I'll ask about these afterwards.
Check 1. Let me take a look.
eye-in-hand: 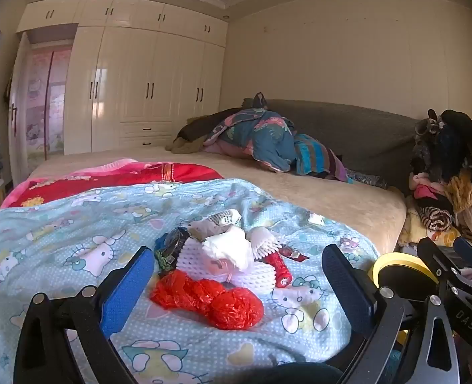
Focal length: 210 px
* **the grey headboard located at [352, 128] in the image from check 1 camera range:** 1528 millimetres
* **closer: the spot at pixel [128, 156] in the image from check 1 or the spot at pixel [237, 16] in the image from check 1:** The spot at pixel [128, 156] in the image from check 1
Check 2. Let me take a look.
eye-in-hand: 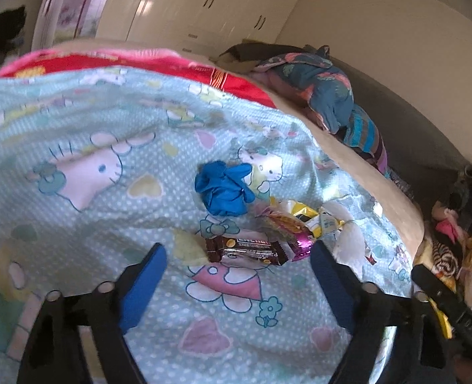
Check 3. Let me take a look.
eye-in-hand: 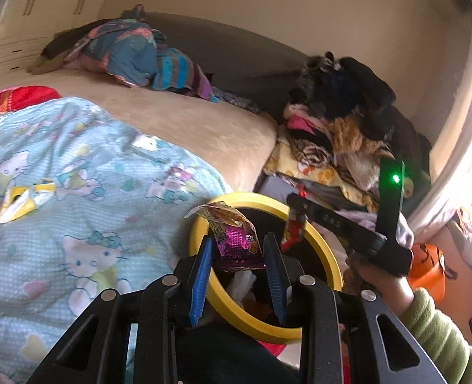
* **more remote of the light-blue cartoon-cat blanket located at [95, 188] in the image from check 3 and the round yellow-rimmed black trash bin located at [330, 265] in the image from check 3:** The round yellow-rimmed black trash bin
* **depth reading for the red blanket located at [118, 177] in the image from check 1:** 715 millimetres
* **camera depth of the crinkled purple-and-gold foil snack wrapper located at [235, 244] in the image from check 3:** 123 millimetres
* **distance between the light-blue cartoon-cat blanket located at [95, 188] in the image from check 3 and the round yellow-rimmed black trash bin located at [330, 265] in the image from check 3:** 435 millimetres
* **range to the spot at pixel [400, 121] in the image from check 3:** 833 millimetres
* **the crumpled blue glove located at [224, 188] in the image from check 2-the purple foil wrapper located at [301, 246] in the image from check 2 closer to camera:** The purple foil wrapper
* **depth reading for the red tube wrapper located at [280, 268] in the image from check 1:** 314 millimetres
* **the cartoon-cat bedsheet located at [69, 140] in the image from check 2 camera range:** 162 millimetres
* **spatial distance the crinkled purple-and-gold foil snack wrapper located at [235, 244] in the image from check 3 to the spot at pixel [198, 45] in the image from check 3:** 1824 millimetres
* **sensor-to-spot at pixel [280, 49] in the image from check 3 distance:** 1333 millimetres
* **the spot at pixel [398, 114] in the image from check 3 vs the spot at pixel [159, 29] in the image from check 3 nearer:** The spot at pixel [398, 114] in the image from check 3
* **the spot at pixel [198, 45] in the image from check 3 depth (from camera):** 1398 millimetres
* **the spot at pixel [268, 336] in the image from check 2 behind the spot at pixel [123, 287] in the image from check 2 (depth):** 60 millimetres
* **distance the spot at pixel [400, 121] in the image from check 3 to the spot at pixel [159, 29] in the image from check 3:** 2091 millimetres
